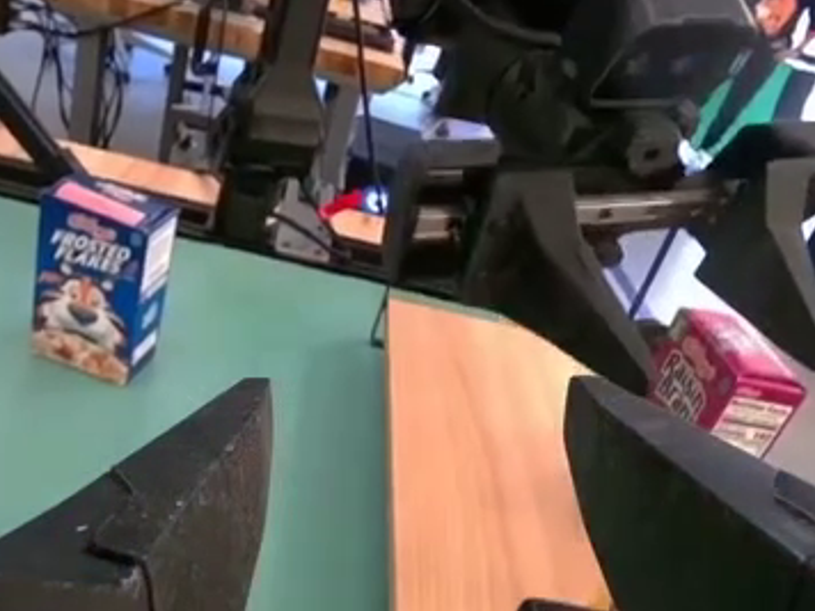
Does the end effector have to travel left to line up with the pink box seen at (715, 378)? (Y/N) N
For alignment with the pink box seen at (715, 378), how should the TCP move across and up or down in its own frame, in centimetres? right: 17.0, then down: 12.5
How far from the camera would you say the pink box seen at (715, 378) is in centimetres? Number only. 38.8
